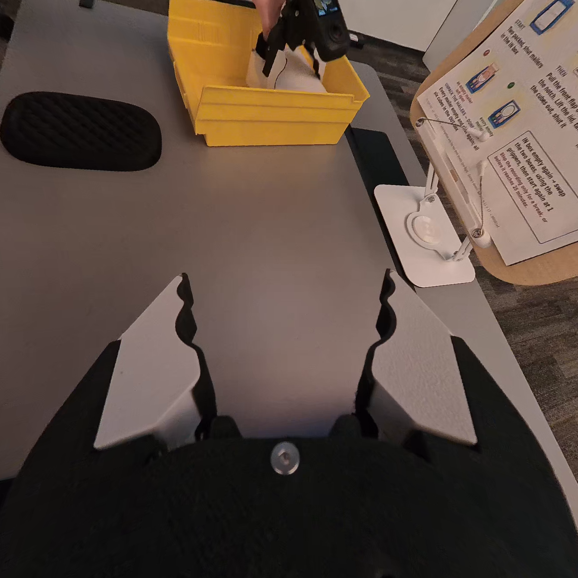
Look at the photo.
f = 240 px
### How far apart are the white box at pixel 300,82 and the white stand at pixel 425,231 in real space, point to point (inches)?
~14.2 inches.

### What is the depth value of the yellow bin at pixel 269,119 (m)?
~0.398 metres.

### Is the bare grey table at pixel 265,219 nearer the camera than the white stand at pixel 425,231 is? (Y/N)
Y.

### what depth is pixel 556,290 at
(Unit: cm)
~172.7 centimetres.

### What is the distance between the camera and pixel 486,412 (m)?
~0.062 metres.

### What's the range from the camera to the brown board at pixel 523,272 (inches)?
~10.8 inches.

